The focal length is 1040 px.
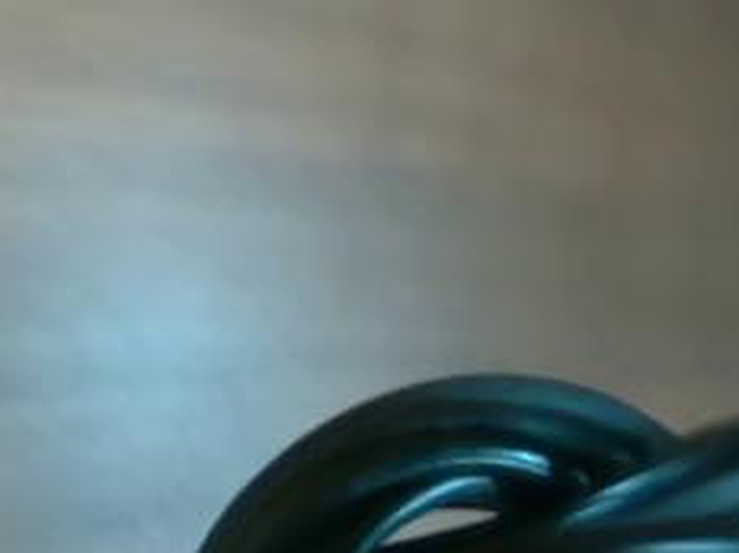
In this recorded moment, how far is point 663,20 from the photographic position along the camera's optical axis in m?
0.60

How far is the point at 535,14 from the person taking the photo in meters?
0.50

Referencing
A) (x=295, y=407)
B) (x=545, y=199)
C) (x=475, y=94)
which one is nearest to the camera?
(x=295, y=407)

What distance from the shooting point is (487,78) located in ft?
1.56

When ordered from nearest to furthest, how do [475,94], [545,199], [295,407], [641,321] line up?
[295,407]
[475,94]
[545,199]
[641,321]

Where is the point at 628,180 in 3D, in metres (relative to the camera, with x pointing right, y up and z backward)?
(0.131, 0.049, -0.571)

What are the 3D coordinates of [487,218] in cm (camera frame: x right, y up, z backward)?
(5.0, 2.5, -47.5)

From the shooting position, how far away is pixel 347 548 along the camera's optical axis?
0.306 ft

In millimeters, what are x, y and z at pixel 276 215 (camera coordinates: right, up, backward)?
(-34, 22, -375)

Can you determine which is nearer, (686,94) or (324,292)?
(324,292)

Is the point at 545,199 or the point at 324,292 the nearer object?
the point at 324,292

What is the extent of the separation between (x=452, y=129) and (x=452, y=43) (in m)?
0.04

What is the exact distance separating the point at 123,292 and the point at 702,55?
431mm

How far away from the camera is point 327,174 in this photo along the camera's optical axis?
1.299ft

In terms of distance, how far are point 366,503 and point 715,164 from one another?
59.5 cm

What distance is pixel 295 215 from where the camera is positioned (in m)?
0.38

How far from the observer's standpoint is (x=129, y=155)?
324 mm

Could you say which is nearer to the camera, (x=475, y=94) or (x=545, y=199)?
(x=475, y=94)

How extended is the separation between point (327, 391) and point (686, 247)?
303mm

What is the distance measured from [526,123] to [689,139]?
165 millimetres

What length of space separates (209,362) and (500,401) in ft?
0.83

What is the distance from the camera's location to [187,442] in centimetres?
34.3

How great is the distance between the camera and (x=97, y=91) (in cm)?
31.5
